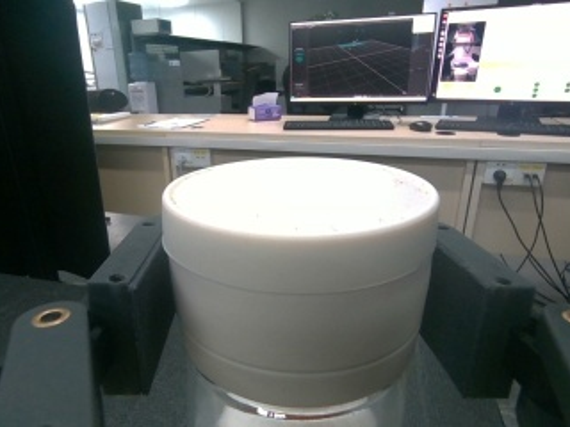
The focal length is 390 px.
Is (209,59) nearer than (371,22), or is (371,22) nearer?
(371,22)

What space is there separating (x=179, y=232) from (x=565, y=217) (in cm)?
157.1

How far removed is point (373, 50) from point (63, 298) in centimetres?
170.6

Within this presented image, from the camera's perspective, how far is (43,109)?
124.6 cm

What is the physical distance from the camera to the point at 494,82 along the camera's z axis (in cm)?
158.9

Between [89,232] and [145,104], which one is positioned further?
[145,104]

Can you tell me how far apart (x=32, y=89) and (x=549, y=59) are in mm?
1823

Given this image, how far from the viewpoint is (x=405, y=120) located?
1708mm

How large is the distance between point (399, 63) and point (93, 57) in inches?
193.33

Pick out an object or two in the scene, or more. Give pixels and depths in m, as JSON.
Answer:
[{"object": "jar", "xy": [301, 267], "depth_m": 0.062}]

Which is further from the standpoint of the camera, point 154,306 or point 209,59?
point 209,59

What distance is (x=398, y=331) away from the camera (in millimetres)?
73

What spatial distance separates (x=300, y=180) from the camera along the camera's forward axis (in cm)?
8.5

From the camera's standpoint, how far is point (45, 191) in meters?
1.359

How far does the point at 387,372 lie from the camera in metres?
0.076

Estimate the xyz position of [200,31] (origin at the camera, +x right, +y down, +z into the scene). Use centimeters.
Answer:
(-107.4, -231.1, 482.3)

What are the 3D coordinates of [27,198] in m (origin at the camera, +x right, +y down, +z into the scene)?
(-0.933, -0.055, 1.326)

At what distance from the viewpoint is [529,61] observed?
1.511 m
